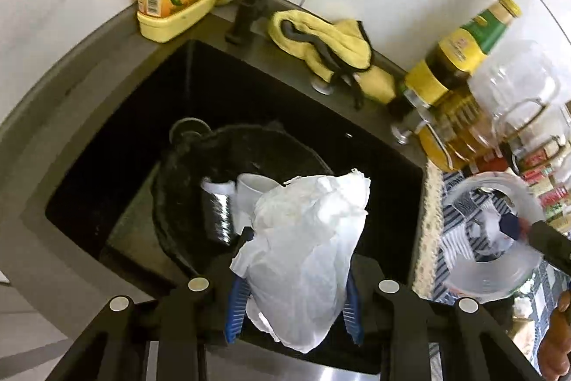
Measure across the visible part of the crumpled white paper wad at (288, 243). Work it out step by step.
Physical size ≈ 3.8 cm
Edge pixels: (253, 229), (349, 269)
Size in pixels = sqrt((349 - 253)^2 + (269 - 229)^2) = 104 px
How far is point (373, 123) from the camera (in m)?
0.38
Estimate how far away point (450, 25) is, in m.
0.32
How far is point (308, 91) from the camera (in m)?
0.36
